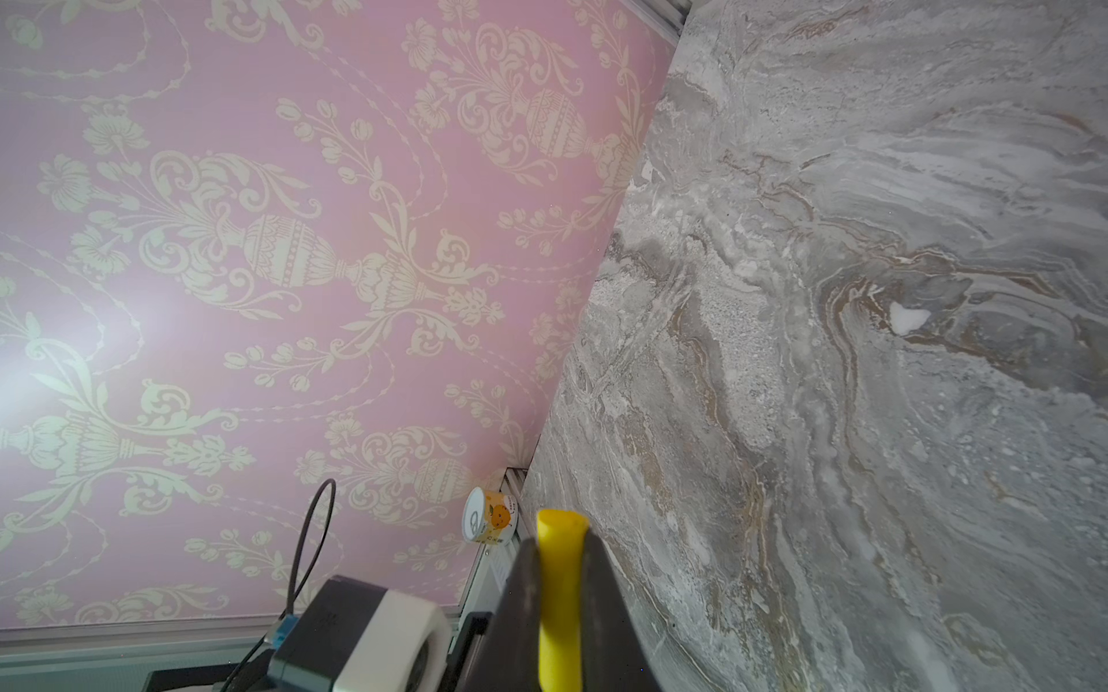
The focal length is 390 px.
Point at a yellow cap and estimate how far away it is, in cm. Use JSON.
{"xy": [563, 527], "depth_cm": 9.0}
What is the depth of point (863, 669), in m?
0.223
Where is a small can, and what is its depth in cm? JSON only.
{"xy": [490, 517], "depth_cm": 59.6}
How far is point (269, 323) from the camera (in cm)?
49.7
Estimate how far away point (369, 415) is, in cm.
58.0
